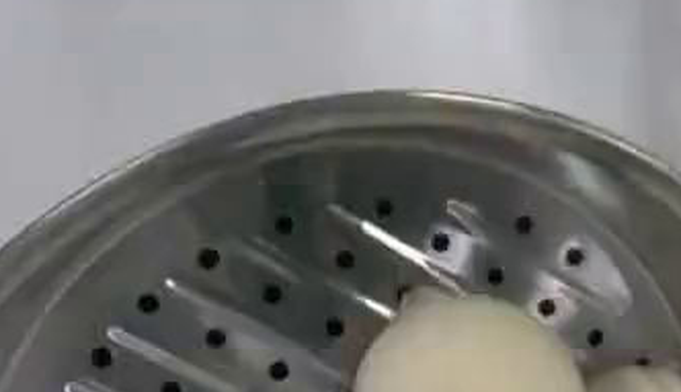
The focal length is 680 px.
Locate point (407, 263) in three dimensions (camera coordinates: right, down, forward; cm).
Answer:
(2.5, 2.5, 25.1)

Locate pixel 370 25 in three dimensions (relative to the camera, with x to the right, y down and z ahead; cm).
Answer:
(1.9, -9.8, 41.2)

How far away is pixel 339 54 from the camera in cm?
40.8

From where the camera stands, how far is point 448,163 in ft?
0.830

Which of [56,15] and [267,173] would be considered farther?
[56,15]

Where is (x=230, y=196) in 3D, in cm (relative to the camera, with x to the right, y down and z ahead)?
(-3.7, 0.1, 24.5)

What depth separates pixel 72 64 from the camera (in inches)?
15.29

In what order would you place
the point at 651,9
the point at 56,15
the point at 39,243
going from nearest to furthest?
the point at 39,243, the point at 56,15, the point at 651,9

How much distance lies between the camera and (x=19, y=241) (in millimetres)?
164

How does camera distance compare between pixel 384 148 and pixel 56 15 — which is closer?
pixel 384 148

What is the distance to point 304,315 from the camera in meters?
0.247

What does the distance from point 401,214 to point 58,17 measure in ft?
0.773

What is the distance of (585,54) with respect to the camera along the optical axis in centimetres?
42.7

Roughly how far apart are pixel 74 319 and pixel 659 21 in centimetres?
38.9

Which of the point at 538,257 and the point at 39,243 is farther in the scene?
the point at 538,257

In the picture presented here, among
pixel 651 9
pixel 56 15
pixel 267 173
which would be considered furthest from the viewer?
pixel 651 9

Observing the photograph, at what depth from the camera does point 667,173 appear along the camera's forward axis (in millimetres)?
183

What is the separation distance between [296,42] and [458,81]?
0.097m

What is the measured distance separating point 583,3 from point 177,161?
0.341 metres

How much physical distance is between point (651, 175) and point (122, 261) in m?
0.172

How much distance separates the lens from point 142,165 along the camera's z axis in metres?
0.169

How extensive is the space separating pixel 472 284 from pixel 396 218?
3.8 cm

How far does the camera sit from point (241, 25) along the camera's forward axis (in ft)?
1.318
